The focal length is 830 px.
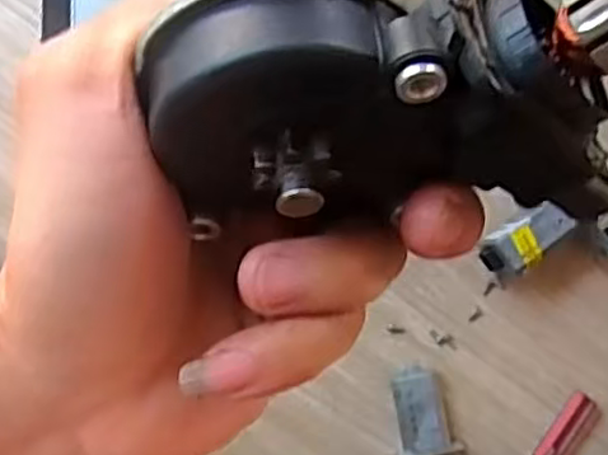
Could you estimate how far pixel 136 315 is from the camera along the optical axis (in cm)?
18.2

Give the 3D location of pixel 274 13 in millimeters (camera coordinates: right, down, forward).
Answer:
(-6, -46, 177)

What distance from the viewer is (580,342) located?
0.67 metres

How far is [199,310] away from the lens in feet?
0.65

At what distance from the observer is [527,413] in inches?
26.69

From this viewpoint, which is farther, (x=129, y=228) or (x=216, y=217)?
(x=216, y=217)

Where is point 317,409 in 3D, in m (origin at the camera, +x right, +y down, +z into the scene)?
(0.012, 0.149, 0.680)

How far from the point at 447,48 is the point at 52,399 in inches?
4.42

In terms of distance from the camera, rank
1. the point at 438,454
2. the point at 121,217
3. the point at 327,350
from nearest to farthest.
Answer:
the point at 121,217
the point at 327,350
the point at 438,454

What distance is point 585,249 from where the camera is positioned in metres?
0.65

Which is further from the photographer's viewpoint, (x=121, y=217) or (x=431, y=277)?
(x=431, y=277)

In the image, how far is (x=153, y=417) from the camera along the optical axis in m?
0.19

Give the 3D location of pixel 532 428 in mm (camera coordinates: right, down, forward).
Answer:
(189, 167, 676)

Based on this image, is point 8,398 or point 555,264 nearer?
point 8,398

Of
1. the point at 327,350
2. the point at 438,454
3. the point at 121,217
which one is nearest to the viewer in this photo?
the point at 121,217

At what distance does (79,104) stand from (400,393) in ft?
1.71

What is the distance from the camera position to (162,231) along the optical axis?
0.593 ft

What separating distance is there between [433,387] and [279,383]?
48.1 centimetres

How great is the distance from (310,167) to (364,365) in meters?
0.52

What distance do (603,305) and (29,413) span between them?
55.7 cm

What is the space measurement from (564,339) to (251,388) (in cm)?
53.7

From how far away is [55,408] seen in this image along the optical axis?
186mm

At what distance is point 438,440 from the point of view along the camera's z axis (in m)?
0.65
